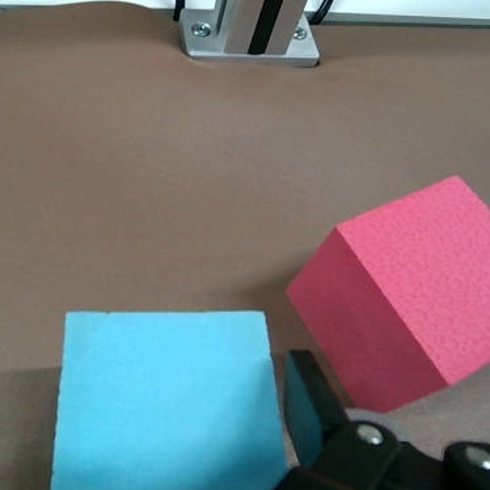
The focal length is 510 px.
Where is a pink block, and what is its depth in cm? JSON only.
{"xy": [419, 290], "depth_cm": 16.6}
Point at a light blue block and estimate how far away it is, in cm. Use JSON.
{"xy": [169, 401], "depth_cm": 13.8}
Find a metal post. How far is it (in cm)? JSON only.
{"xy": [256, 24], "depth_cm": 27.6}
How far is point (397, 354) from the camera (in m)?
0.167
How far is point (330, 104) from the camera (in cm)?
29.1
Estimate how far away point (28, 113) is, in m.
0.262
